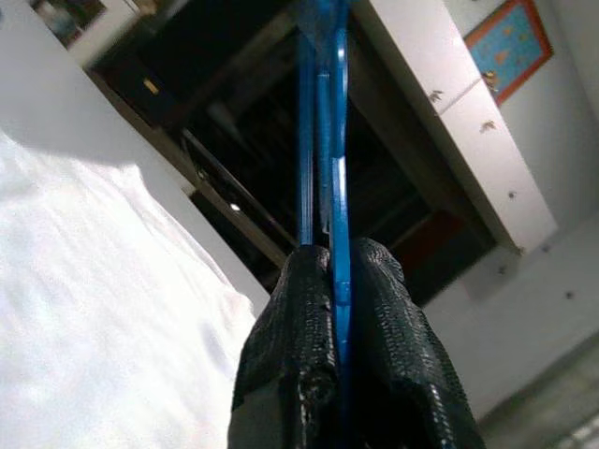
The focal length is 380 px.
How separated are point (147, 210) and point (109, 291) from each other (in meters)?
0.25

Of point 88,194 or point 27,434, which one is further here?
point 88,194

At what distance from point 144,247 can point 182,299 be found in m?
0.08

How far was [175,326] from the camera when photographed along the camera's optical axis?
0.41 metres

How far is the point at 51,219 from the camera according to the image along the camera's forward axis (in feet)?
1.17

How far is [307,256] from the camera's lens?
0.262 feet

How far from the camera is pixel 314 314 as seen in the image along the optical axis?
65 mm

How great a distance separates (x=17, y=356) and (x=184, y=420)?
0.461 ft

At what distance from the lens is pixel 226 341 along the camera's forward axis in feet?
1.57

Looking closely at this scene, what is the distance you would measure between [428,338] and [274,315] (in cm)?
2.6

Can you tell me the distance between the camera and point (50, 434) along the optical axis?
0.21 metres

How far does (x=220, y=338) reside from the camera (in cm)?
47.1

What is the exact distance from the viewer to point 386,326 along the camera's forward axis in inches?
2.45

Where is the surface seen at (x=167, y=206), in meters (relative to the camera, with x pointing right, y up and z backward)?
(-0.239, 0.024, -0.686)

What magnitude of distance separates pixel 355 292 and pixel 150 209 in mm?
582

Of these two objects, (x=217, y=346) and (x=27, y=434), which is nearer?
(x=27, y=434)

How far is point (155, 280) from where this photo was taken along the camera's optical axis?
0.44 m

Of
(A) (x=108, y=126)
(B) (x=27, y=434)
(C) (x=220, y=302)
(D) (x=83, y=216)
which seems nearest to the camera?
(B) (x=27, y=434)

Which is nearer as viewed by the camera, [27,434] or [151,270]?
[27,434]

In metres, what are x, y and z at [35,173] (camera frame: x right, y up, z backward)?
(-0.270, 0.047, -0.387)

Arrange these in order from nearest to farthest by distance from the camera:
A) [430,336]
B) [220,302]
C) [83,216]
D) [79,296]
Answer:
[430,336] < [79,296] < [83,216] < [220,302]

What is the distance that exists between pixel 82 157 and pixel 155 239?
6.08 inches

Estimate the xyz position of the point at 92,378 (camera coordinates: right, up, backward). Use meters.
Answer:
(-0.146, -0.112, -0.267)
